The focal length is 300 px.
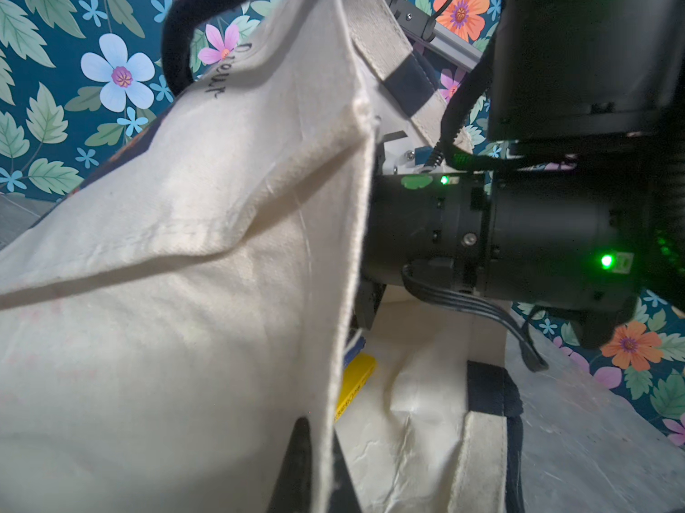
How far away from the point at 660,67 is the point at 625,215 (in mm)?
42

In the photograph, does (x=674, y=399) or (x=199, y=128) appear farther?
(x=674, y=399)

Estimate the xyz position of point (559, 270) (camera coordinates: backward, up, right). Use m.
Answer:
(-0.118, -0.005, 0.079)

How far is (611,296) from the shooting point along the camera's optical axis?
4.58 inches

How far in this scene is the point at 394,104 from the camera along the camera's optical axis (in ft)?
0.69

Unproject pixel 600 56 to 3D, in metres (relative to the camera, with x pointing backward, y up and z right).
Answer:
(-0.099, 0.056, 0.077)

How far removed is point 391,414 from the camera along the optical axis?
218 mm

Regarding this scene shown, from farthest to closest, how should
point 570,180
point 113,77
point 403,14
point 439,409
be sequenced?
point 403,14, point 113,77, point 439,409, point 570,180

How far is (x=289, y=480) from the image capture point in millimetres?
66

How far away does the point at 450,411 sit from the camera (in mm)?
202

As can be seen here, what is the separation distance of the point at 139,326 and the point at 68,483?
0.231 ft

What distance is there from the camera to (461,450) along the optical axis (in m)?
0.18

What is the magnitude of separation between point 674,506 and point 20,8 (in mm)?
954

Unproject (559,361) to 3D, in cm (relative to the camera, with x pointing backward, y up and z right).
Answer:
(-61.2, -18.8, 41.1)

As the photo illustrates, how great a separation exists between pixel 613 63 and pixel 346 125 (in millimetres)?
87

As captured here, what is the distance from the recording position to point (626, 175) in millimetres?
116

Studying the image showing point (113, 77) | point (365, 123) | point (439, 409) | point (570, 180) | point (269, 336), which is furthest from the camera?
point (113, 77)

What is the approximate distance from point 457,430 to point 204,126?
0.21 m

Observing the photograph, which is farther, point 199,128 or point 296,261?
point 199,128

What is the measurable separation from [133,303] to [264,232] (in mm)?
59

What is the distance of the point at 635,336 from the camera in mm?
582

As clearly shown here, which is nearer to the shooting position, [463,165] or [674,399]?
[463,165]

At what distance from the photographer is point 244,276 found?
9.9 cm
